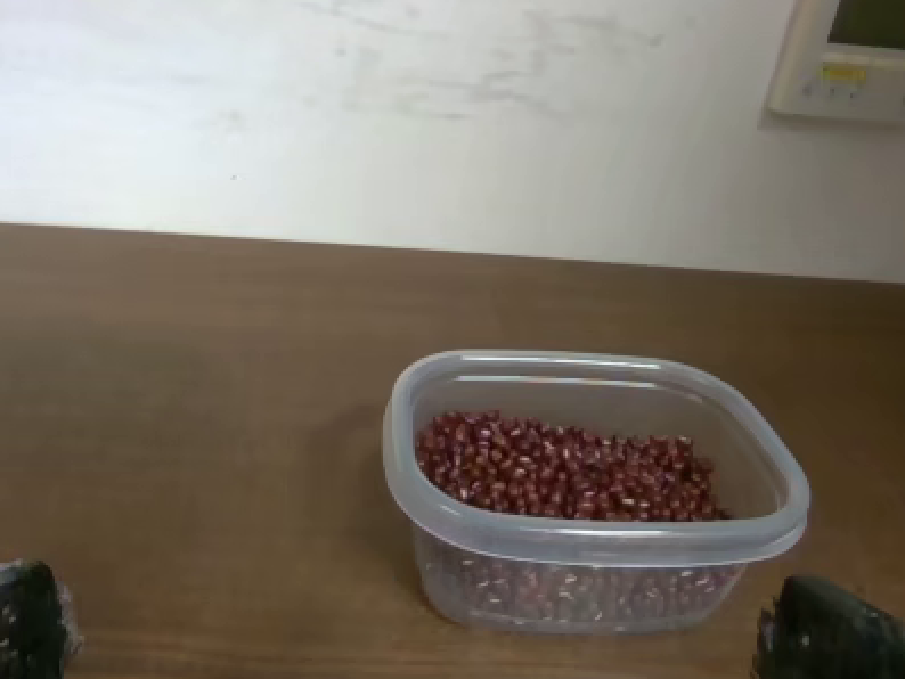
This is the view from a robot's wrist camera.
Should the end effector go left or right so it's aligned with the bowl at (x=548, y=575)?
That's right.
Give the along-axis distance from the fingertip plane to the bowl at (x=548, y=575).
Around 13.6 cm to go.
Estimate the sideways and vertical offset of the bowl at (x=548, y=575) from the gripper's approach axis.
You'd move 4.5 cm right and 12.0 cm down.
